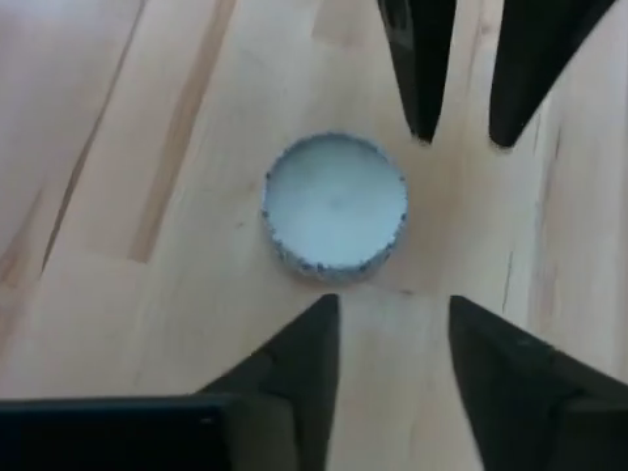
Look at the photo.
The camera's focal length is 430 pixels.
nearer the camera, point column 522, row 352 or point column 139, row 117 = point column 522, row 352
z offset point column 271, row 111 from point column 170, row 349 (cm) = 3.2
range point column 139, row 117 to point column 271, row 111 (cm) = 6.9
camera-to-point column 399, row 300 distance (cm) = 21.4
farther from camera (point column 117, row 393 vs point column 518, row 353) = point column 117, row 393
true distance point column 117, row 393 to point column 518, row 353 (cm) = 18.9
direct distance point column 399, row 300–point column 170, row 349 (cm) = 11.3
